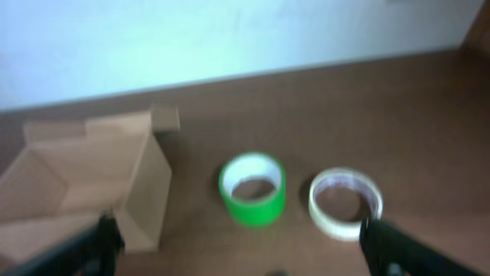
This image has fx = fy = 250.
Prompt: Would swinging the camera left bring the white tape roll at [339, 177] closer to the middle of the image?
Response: No

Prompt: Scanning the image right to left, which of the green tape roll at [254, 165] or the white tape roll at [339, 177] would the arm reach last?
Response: The green tape roll

